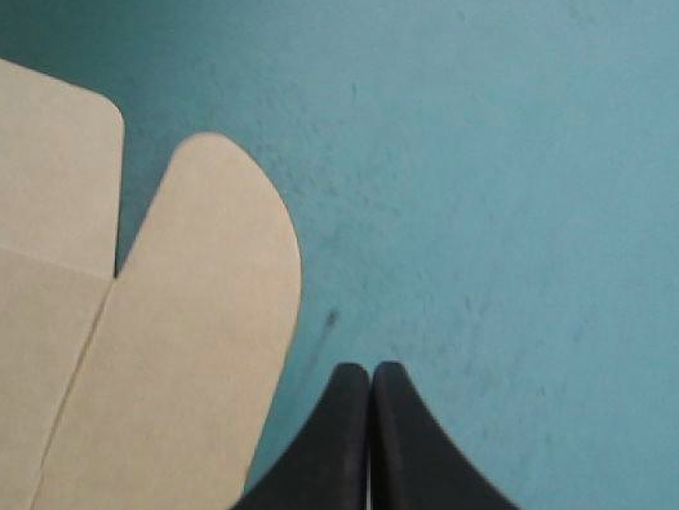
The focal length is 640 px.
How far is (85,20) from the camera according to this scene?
0.371 meters

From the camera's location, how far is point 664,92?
1.384 feet

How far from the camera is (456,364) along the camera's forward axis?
373 mm

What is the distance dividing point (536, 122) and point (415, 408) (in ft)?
1.129

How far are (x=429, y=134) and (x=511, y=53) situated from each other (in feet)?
0.267

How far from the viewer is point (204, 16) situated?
38.3 centimetres

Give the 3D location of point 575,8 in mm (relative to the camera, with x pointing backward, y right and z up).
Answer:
(-422, 158, 165)

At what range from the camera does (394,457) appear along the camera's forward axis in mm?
87

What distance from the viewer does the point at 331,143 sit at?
15.06 inches

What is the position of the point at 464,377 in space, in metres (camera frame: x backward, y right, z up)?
(-0.372, 0.073, -0.072)

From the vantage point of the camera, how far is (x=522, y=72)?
409mm

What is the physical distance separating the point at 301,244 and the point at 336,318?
4.7 cm

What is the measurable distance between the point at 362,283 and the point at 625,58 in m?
0.237

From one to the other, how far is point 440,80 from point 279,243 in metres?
0.146

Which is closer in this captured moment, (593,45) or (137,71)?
(137,71)

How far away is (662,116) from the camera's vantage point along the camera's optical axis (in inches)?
16.50

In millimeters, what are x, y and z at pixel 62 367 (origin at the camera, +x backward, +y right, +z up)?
(-341, -144, -58)

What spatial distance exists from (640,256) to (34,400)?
36.1cm

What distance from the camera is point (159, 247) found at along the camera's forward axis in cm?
35.8

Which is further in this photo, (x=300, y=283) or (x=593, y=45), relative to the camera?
(x=593, y=45)
